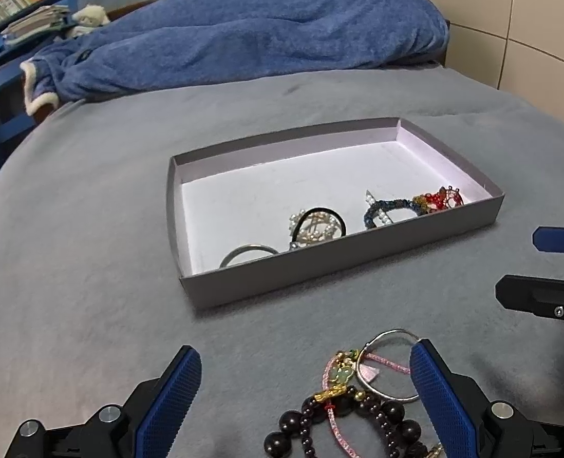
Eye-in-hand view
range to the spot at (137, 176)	15.0 inches.
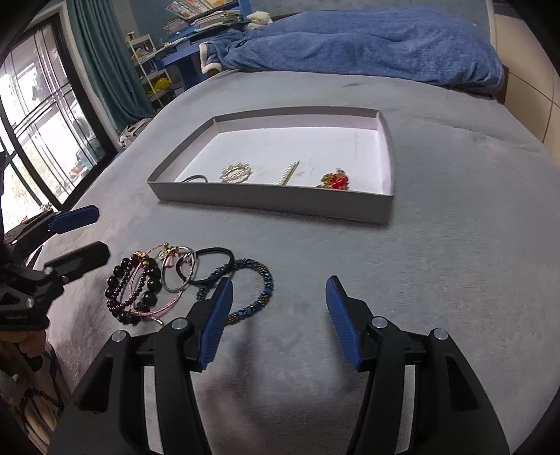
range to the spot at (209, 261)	7.6 inches.
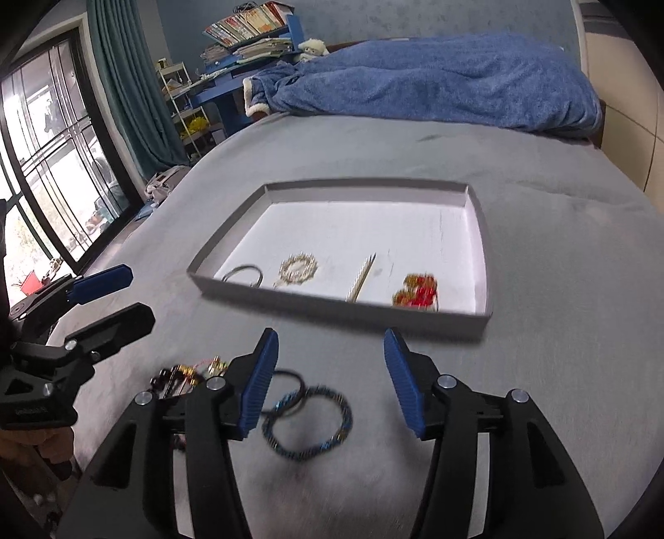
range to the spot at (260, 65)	39.6 inches.
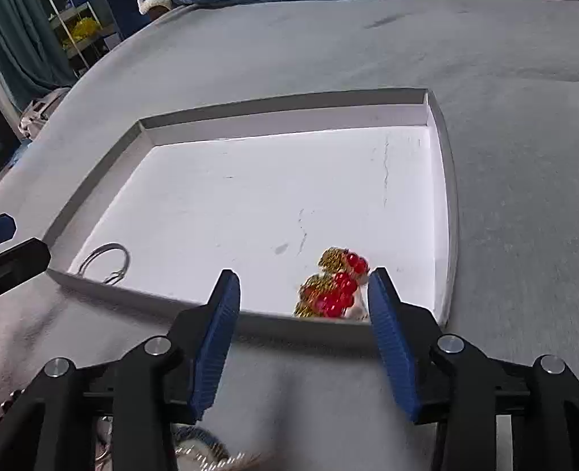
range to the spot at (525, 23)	14.9 inches.
